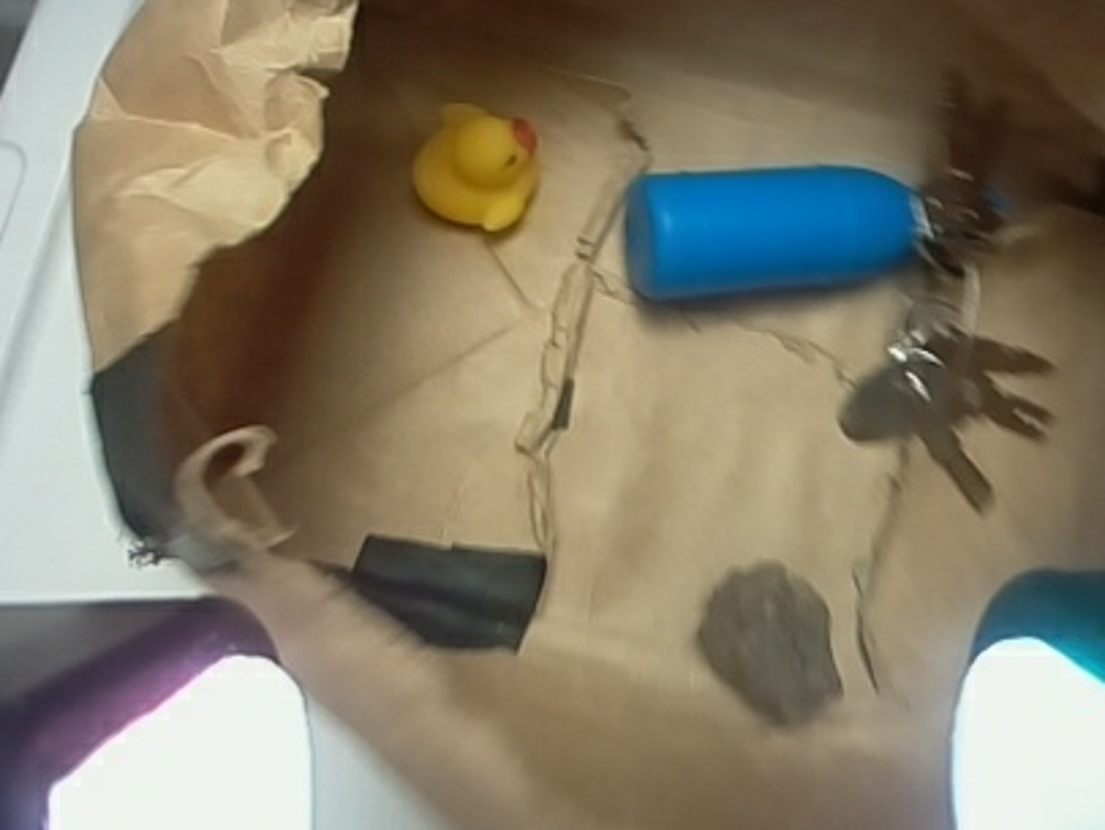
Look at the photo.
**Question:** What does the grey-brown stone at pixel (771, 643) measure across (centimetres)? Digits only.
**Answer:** 4.4

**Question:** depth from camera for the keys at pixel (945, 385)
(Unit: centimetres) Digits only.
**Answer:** 26.0

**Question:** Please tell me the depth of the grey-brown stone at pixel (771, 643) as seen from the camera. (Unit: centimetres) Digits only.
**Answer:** 23.9

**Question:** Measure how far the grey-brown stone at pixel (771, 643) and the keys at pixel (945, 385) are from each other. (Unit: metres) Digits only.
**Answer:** 0.090

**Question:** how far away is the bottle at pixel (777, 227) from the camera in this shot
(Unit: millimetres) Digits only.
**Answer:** 234

